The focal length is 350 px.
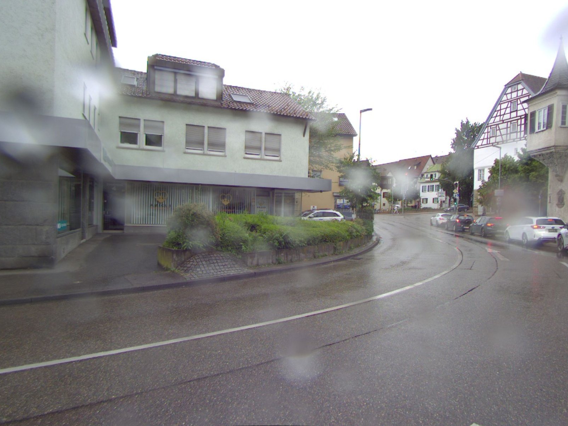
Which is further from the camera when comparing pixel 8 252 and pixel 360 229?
pixel 360 229

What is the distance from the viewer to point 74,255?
9.90 meters

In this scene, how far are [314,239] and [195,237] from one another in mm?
4944

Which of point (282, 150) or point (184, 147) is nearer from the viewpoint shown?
point (184, 147)

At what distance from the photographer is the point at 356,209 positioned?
2239cm

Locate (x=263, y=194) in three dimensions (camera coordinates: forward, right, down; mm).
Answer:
(20878, -1204, -1065)

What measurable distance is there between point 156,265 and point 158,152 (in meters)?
10.0

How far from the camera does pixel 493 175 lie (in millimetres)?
41965

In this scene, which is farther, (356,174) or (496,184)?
(496,184)

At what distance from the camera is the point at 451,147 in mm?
75492

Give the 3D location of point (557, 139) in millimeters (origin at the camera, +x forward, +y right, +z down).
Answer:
(22989, 17564, -4550)

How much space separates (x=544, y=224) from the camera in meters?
17.7

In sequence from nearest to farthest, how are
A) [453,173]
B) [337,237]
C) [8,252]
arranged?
[8,252] < [337,237] < [453,173]

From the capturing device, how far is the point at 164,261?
9.27 meters

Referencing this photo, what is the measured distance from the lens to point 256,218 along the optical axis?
1318 cm

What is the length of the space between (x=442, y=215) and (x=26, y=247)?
37664 mm

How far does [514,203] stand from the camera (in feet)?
136

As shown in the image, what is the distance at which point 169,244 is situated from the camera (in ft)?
31.0

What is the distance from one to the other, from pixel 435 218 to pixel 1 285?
3807cm

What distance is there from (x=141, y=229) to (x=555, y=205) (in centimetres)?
2658

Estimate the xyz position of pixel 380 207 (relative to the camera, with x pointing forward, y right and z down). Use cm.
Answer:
(7906, 2151, -128)

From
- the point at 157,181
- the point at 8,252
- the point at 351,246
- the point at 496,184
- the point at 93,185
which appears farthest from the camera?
the point at 496,184

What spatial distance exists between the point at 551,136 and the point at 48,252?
27.8m
